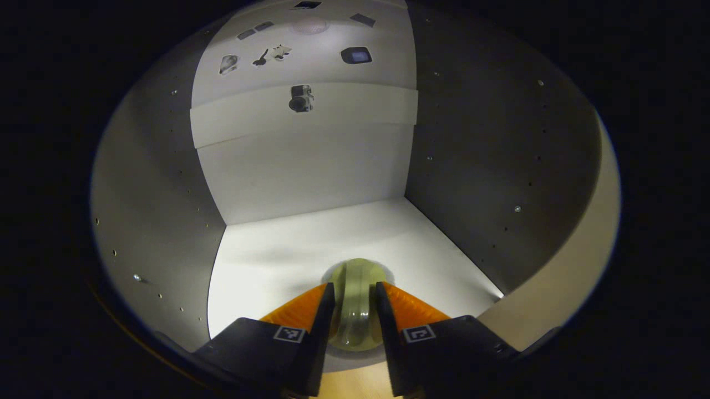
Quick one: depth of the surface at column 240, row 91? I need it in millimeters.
Roughly 160 mm.
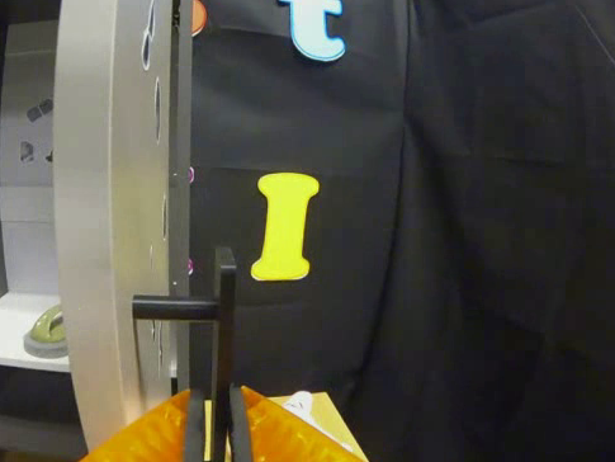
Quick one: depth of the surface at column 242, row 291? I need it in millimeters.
Roughly 980 mm.
